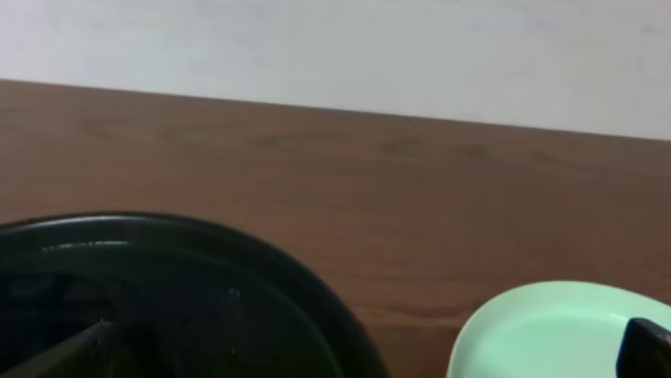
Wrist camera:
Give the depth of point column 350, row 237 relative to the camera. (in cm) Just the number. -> 40.8
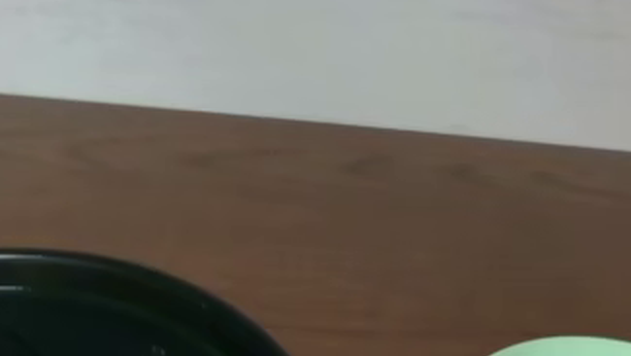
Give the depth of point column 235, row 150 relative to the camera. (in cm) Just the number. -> 56.3
